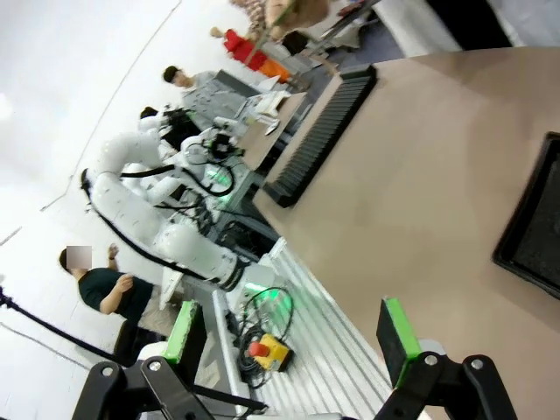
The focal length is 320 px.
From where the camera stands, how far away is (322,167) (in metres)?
0.83

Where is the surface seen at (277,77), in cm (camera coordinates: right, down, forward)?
(-4.6, -190.6, 404.7)

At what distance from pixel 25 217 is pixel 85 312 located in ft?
5.74

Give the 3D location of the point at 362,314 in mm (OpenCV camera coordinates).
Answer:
(129, 156, 470)

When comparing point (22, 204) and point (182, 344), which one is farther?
point (22, 204)

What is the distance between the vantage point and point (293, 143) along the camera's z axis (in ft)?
3.58

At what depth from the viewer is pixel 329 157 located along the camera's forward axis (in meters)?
0.82

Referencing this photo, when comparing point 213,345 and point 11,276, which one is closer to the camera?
point 213,345

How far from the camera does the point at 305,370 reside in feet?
2.34

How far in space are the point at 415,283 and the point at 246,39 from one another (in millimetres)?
4518

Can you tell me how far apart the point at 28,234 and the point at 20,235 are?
0.15 m

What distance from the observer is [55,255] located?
3.22 metres

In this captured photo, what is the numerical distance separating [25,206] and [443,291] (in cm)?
494.3

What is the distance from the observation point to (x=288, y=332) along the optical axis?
0.85 metres

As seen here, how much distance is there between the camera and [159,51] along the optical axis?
414.9 cm

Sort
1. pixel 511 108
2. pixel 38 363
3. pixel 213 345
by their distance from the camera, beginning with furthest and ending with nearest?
1. pixel 38 363
2. pixel 213 345
3. pixel 511 108

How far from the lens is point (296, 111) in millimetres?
2017

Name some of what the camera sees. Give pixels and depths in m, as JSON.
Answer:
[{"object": "black tray", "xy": [535, 234], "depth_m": 0.281}]
